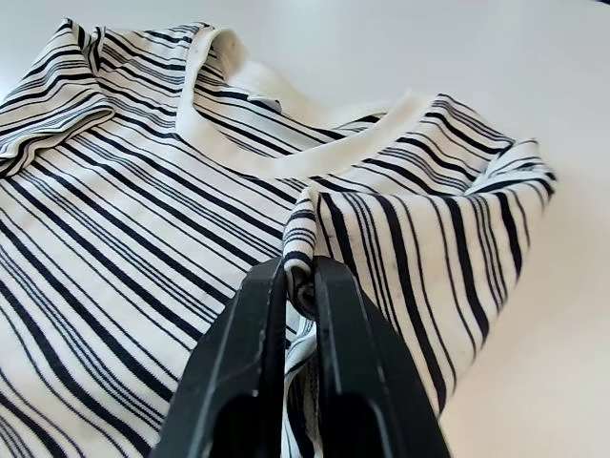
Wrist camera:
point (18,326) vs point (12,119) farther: point (12,119)
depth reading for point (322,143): 16 centimeters
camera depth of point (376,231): 11 centimeters
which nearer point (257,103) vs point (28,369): point (28,369)
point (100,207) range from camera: 16 centimeters
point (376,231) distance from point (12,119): 25 centimeters
